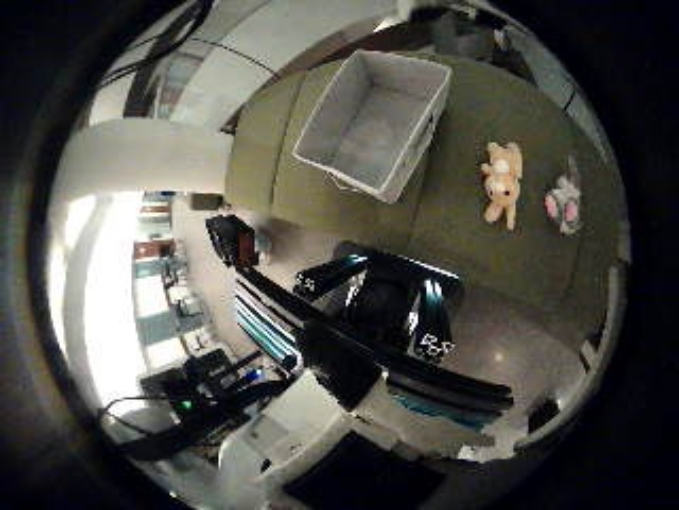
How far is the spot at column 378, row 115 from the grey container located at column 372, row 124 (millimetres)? 34 mm.
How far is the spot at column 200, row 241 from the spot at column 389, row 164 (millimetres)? 3720 mm.
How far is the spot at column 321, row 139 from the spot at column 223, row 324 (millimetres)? 3557 mm.
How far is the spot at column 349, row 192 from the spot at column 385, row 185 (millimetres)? 225 mm.
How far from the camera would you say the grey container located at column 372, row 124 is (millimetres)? 378 mm.
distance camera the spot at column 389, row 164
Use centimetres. 37.9 cm.
